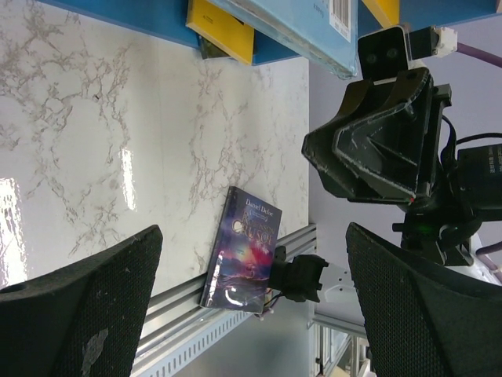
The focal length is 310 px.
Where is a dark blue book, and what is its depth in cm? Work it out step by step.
Pixel: (248, 231)
Endpoints: (230, 308), (256, 198)
Size in pixels = sqrt((256 - 230)^2 + (308 - 198)^2) = 113 px
Real size: about 21.2 cm
Distance from the camera = focal length * real size / size in pixels = 310 * 21.2 / 113 = 58.2 cm
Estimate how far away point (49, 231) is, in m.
0.328
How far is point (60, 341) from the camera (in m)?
0.073
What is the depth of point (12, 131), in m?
0.296
